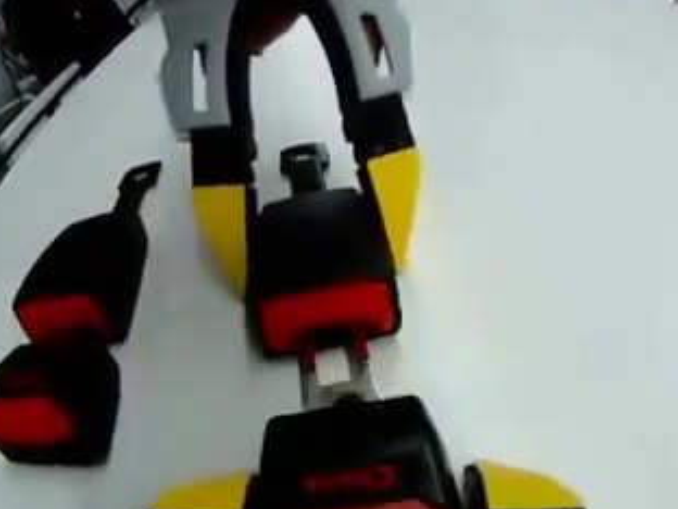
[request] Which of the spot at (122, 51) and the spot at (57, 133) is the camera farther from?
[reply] spot at (122, 51)
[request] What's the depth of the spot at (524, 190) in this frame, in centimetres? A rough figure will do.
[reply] 22
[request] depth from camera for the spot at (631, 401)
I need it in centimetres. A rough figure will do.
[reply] 13
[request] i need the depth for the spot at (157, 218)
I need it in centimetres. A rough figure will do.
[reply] 24
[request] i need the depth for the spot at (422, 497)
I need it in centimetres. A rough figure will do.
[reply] 9
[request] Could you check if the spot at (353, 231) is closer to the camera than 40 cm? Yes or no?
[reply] yes
